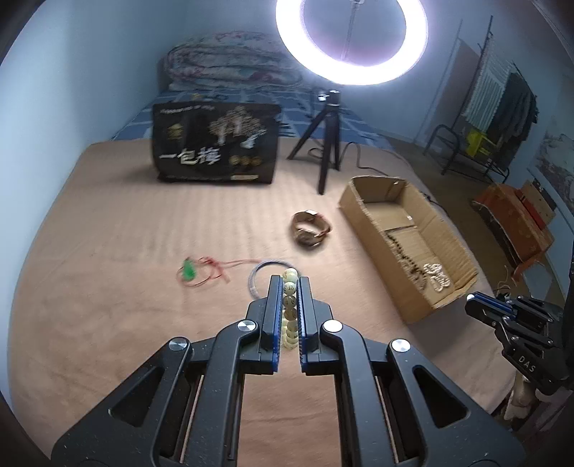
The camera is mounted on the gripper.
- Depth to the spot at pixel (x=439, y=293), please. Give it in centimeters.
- Approx. 30.1 centimeters
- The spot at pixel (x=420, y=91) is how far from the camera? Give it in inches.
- Approx. 58.3 inches
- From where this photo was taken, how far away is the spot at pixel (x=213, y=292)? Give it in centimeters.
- Approx. 25.8 centimeters
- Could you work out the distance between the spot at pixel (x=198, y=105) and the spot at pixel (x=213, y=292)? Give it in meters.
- Approx. 0.296 meters
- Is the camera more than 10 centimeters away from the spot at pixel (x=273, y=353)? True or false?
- False
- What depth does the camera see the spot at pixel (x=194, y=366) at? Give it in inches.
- Approx. 2.5 inches
